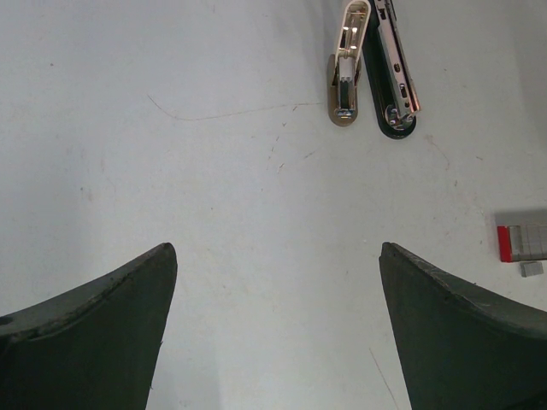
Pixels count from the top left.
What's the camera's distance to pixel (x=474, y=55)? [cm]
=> 37.6 centimetres.
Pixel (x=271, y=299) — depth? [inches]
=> 13.2 inches.
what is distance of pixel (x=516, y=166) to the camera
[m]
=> 0.367 metres.
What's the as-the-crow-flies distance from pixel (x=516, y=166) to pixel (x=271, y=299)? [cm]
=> 28.2 centimetres.
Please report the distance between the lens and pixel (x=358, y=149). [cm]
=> 35.7 centimetres.
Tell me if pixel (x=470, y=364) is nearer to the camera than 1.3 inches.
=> Nope.
